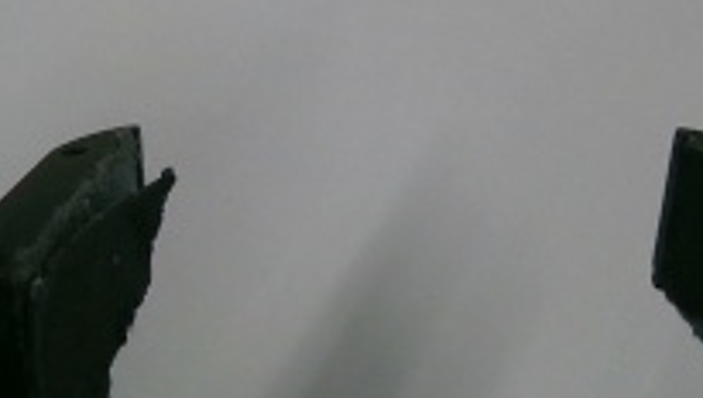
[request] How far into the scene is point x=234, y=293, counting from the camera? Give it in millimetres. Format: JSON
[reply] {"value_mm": 172}
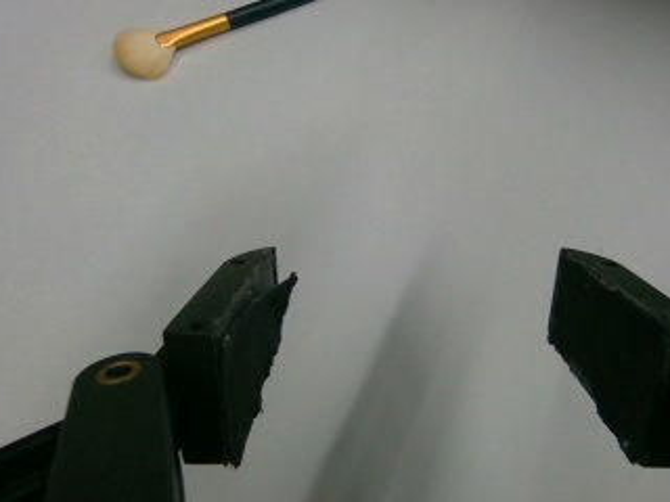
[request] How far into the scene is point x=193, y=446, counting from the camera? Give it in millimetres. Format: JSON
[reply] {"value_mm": 72}
